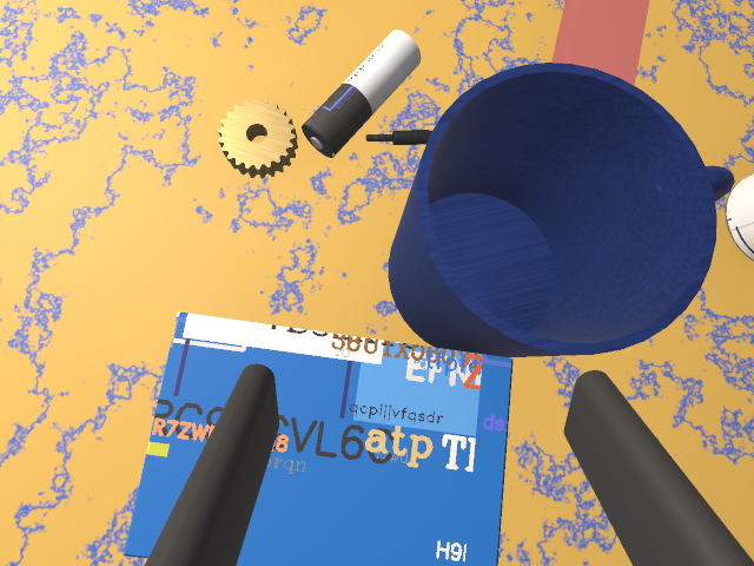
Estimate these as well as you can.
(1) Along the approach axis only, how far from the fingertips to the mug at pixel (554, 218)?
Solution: 11.4cm
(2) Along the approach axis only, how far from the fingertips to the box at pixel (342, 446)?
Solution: 1.6cm
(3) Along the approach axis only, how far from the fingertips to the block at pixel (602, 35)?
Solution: 16.2cm
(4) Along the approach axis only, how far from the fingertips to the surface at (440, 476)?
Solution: 1.2cm
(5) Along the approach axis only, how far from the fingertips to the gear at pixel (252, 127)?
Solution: 14.2cm
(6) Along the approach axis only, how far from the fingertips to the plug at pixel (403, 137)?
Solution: 14.7cm
